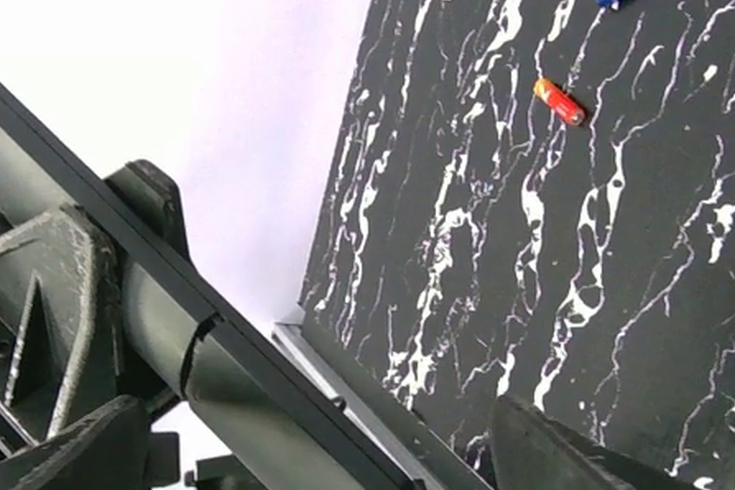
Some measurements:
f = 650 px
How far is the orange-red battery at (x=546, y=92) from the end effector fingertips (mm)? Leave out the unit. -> 318
